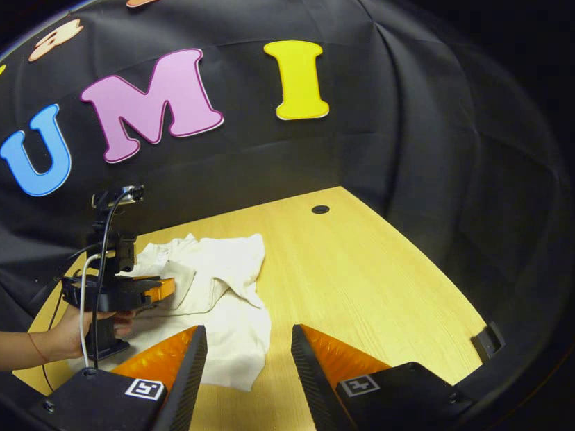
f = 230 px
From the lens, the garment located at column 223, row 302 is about 36.3 centimeters away.
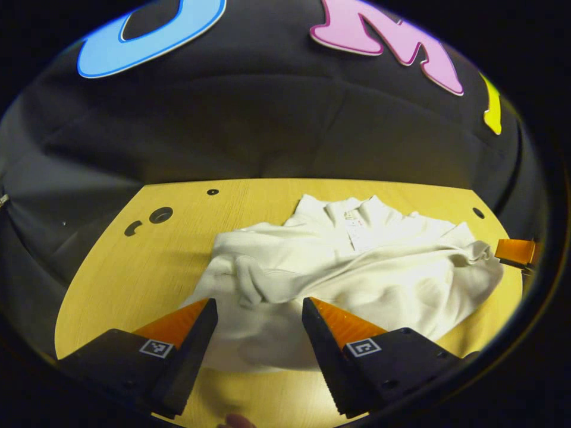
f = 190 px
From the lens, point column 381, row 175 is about 42.1 centimeters away.
